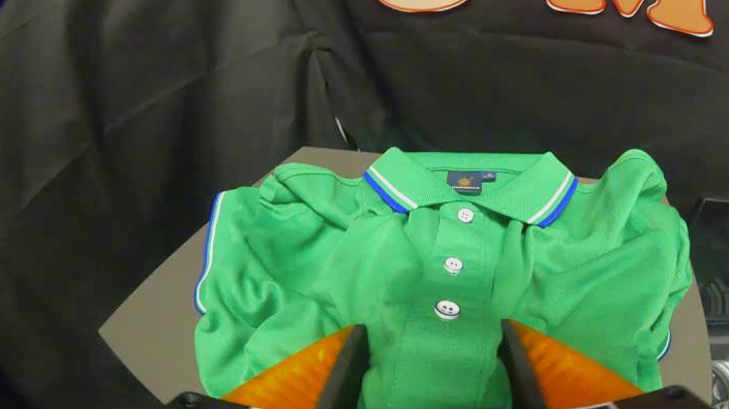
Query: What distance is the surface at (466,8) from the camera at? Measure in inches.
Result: The depth is 23.9in.
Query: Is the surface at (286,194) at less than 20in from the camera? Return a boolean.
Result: True
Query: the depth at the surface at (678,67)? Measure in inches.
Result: 16.4in, roughly.
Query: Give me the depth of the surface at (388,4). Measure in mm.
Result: About 674mm.
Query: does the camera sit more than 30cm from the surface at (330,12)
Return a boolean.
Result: True
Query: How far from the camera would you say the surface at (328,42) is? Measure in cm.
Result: Roughly 78.0cm.
